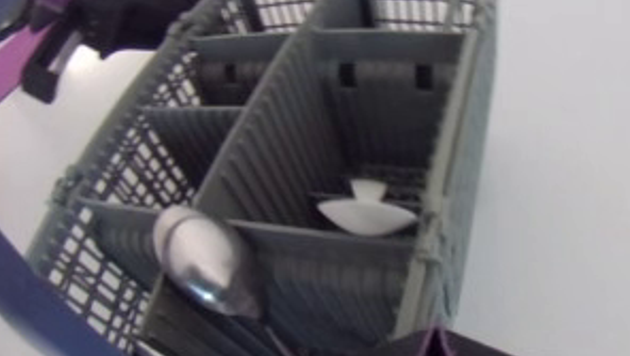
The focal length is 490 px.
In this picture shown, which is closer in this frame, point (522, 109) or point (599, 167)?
point (599, 167)

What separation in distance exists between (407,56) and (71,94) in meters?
0.421

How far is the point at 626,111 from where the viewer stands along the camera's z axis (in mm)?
270

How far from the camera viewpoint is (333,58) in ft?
0.771

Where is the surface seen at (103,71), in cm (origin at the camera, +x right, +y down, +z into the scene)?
(-24.3, -11.8, 50.0)

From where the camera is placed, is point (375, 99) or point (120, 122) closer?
point (120, 122)

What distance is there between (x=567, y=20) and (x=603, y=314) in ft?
0.844

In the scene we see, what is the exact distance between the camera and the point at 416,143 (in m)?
0.252

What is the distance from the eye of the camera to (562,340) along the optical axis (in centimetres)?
19.7

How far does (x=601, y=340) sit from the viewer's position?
0.190 m

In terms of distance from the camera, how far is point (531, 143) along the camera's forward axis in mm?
275

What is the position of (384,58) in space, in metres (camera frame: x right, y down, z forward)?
(0.032, -0.058, 0.229)

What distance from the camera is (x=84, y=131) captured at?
43.3 cm

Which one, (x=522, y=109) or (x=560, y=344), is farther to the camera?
(x=522, y=109)

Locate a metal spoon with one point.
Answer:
(201, 259)

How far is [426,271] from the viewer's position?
0.124 meters

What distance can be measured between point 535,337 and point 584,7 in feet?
0.982

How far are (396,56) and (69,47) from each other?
17.3 centimetres
